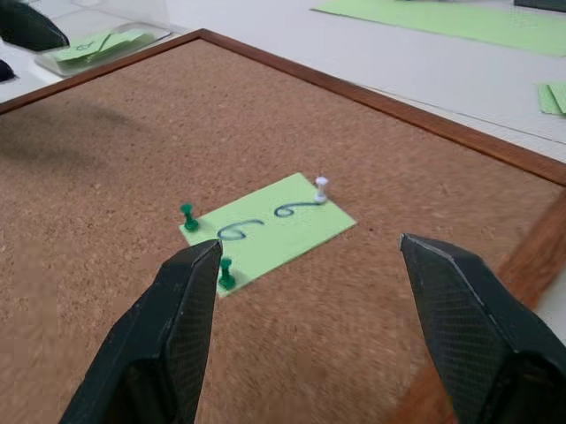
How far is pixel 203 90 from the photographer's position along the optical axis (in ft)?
0.96

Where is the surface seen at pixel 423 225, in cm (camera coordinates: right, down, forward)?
(7.4, 0.7, 17.7)

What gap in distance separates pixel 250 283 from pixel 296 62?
257 mm

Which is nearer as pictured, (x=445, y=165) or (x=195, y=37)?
(x=445, y=165)

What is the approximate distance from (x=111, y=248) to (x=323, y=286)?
0.359 ft

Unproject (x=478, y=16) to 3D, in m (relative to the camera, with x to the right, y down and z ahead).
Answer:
(0.232, -0.228, 0.399)

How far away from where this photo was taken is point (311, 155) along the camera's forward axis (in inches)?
8.76

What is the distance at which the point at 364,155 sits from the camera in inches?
8.60

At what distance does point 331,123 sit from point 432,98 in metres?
0.10

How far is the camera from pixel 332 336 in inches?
5.52

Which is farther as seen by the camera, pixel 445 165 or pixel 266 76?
pixel 266 76

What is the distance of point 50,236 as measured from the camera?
7.38 inches

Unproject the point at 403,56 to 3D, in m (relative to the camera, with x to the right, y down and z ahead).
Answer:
(0.121, -0.151, 0.336)

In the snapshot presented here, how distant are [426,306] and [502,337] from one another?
29mm

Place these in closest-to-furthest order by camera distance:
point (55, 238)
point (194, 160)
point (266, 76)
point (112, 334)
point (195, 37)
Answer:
point (112, 334) < point (55, 238) < point (194, 160) < point (266, 76) < point (195, 37)

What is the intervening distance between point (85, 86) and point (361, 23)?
12.04 inches

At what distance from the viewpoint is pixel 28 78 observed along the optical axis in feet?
1.18

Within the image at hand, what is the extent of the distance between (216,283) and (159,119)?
20.2 cm

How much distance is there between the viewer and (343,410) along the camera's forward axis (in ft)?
0.40

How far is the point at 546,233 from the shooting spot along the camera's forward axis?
168 mm

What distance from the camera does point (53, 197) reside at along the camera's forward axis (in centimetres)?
21.0

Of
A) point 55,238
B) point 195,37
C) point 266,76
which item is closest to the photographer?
point 55,238

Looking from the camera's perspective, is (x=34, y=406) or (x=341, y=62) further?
(x=341, y=62)
